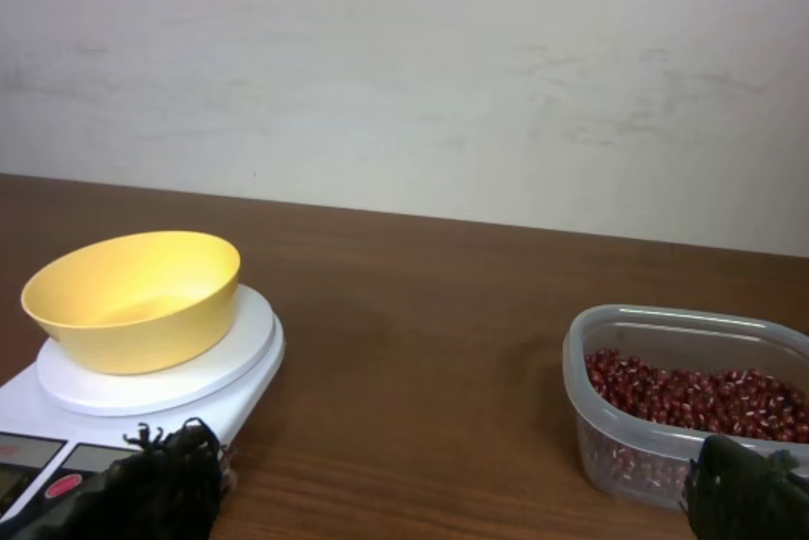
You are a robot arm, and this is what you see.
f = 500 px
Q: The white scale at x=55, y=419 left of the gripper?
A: Yes.
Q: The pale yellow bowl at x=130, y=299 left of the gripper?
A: Yes.
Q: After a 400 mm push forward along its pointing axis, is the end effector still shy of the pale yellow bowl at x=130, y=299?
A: No.
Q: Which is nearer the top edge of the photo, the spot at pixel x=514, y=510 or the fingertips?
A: The fingertips.
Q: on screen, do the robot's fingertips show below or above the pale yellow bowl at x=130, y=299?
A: Below.
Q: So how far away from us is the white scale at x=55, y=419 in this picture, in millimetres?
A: 287 mm.
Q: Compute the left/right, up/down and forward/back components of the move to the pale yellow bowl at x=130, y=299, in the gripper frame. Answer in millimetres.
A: Left by 243 mm, down by 94 mm, forward by 246 mm.
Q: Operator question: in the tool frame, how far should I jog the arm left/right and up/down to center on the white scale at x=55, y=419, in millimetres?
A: Left by 237 mm, down by 125 mm.
